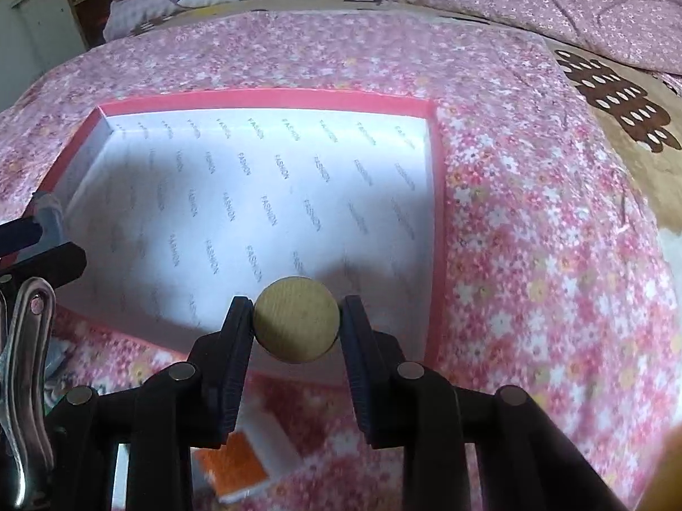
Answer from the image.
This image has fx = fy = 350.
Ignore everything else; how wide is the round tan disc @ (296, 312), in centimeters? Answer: 2.8 centimeters
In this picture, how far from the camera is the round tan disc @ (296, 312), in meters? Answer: 0.110 meters
